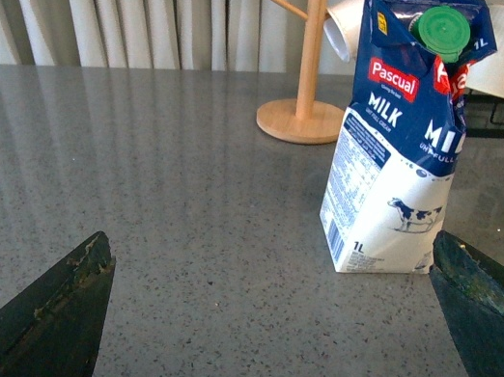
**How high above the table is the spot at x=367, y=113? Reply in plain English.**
Its height is 11.6 centimeters.

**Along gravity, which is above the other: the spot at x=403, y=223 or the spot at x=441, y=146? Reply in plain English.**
The spot at x=441, y=146 is higher.

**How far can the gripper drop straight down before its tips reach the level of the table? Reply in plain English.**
I'd estimate 15.2 centimeters.

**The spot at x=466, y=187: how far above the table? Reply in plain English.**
Its height is 0.0 centimeters.

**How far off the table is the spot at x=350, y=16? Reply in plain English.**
Its height is 15.0 centimeters.

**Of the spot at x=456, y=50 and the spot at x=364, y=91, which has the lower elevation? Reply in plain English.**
It's the spot at x=364, y=91.

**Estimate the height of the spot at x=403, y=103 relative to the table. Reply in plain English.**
Its height is 13.7 centimeters.

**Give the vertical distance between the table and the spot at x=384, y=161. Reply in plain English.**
It's 9.8 centimeters up.

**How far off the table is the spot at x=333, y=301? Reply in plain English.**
Its height is 0.0 centimeters.

